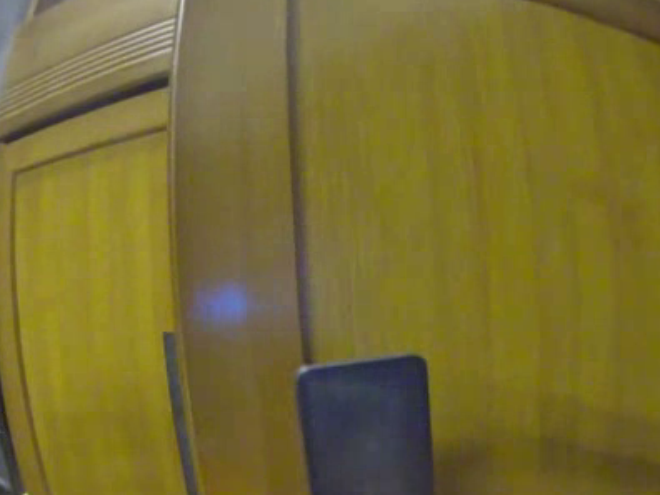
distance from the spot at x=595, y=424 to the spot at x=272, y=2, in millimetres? 199
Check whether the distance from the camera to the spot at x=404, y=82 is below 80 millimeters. Nope
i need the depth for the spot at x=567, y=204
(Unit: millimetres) 174
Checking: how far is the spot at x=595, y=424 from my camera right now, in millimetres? 167
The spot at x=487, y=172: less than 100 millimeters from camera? Nope
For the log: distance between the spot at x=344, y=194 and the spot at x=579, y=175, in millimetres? 88
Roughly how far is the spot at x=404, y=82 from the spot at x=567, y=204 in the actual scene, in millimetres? 73
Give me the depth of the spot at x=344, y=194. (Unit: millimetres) 159
